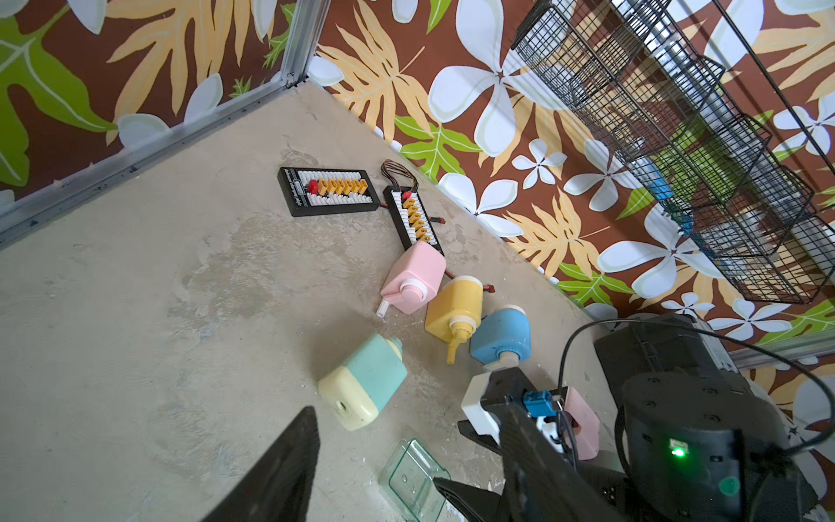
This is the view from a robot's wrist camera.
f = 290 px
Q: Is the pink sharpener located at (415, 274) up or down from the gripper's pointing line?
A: down
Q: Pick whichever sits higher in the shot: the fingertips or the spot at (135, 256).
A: the spot at (135, 256)
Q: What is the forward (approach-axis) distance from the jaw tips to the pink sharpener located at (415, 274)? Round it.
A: 10 inches
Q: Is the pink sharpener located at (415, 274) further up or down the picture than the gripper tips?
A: up
